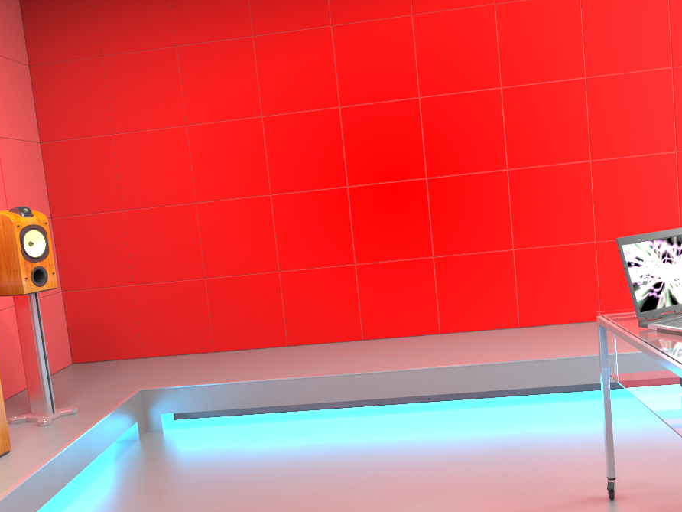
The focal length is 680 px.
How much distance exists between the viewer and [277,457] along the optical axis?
3.20m

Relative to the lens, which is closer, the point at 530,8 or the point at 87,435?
the point at 87,435

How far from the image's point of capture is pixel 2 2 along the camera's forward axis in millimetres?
4171

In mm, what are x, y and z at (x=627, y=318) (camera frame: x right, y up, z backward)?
(961, -211, -2298)

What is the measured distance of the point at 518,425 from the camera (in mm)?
3311

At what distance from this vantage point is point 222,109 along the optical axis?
434 centimetres

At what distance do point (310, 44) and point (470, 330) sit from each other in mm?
2073

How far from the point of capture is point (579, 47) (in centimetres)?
414

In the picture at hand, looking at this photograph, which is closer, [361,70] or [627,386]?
[627,386]

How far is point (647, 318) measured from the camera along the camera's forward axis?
2144 mm

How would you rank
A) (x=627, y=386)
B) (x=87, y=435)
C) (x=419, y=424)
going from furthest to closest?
(x=419, y=424), (x=87, y=435), (x=627, y=386)

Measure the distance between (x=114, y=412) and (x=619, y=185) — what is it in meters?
3.20

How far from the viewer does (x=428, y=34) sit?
13.8ft

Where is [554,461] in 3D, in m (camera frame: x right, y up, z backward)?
(0.90, -0.86, -2.86)

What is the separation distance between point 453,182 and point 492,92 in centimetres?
59

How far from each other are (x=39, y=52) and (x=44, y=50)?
40mm

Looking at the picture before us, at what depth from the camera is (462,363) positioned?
3.59 m

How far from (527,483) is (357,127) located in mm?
2429

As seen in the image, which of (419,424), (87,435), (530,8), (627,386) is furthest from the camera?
(530,8)

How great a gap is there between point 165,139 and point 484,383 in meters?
2.50

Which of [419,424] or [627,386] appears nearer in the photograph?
[627,386]

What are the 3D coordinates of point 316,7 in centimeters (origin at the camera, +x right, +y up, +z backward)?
(-16, 154, -424)

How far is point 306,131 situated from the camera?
4.32m
